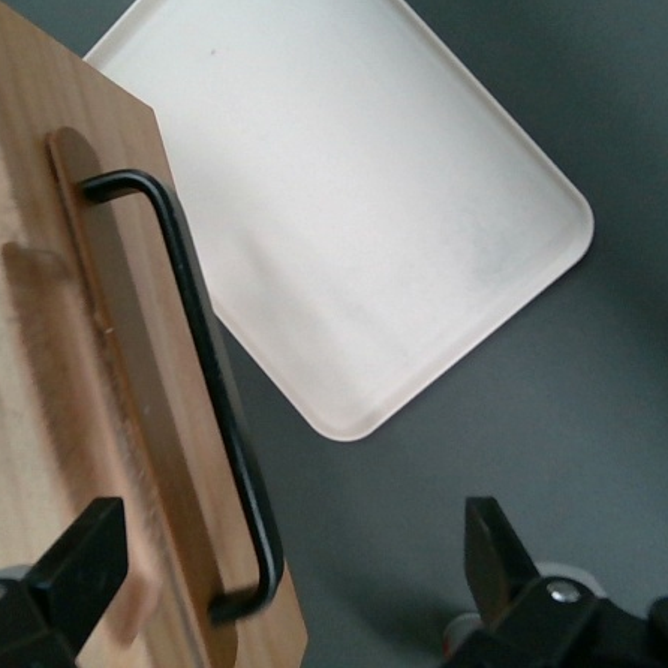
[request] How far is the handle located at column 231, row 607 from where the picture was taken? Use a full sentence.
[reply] From the look of it, the handle located at column 231, row 607 is 20.3 cm from the camera.
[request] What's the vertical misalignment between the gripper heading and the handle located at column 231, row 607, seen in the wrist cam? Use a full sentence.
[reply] From the hand camera's perspective, the handle located at column 231, row 607 is offset from the gripper centerline by 5.8 cm down.
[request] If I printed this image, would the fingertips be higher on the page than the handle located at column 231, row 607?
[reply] Yes.
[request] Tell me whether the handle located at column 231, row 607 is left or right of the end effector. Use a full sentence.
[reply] To bring the tool in line with the handle located at column 231, row 607, nudge it left.
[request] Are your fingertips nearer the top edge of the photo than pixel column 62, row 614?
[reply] Yes.
